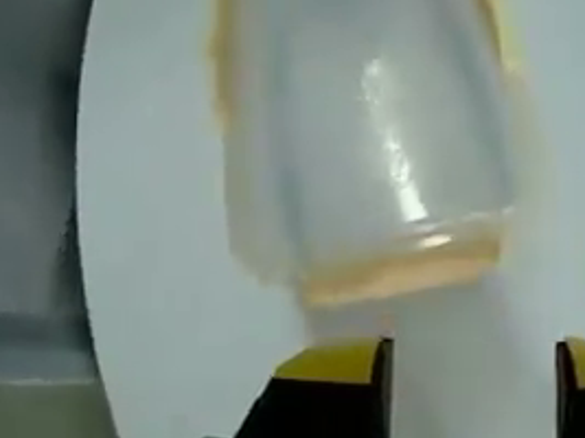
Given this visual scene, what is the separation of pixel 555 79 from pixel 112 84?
27.7 cm

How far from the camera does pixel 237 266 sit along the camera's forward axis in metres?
0.232

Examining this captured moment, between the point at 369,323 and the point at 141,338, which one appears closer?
the point at 369,323

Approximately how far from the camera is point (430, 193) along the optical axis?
0.687 ft

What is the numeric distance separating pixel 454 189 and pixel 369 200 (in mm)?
41

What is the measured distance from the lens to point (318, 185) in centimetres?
22.8

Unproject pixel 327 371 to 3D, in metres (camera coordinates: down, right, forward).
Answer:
(0.033, 0.006, 0.099)

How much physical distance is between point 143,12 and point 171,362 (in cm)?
23.0

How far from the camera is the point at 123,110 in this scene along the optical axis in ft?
0.931

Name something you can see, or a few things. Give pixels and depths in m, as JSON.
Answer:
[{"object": "container", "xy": [373, 90], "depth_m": 0.231}]

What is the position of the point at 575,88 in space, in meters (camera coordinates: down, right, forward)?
(-0.065, 0.142, 0.197)

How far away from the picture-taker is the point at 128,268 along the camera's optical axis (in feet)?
0.836

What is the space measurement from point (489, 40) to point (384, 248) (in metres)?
0.125

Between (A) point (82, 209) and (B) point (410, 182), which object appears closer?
(B) point (410, 182)

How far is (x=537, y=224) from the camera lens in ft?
0.624

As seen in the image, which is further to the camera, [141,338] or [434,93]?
[141,338]

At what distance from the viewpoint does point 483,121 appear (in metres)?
0.209

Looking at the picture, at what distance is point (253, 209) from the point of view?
23.7 centimetres
